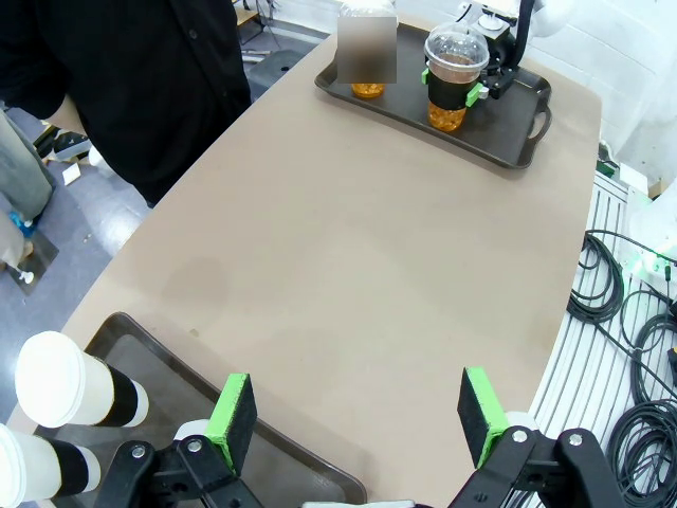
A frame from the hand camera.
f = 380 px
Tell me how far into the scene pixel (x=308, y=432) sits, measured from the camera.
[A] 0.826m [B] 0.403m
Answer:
[B]
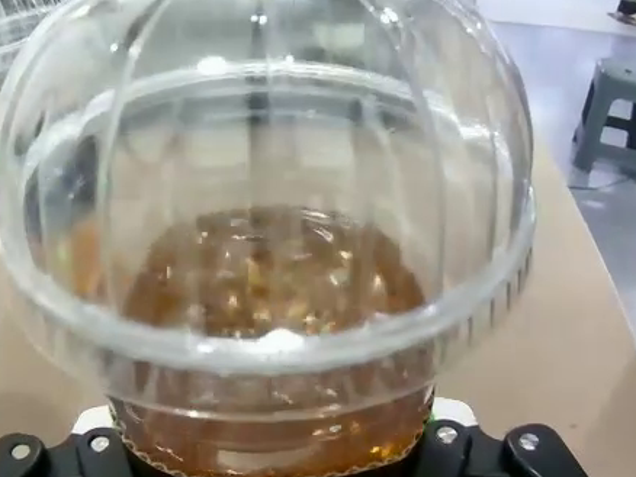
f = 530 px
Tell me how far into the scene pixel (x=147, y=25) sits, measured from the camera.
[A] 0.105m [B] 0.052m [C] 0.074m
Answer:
[C]
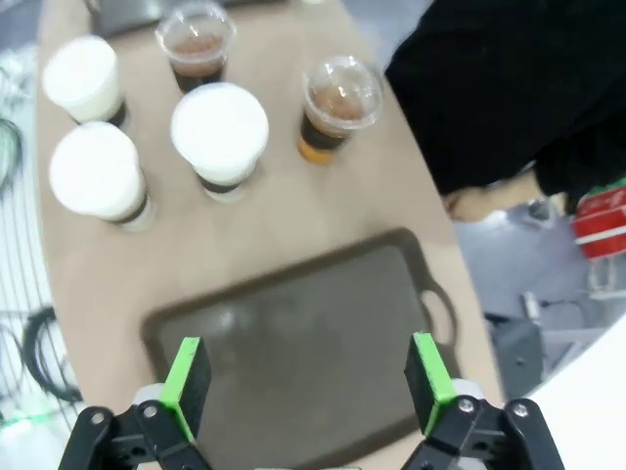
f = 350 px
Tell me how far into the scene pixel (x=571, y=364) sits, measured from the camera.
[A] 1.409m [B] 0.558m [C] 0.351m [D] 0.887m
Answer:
[B]
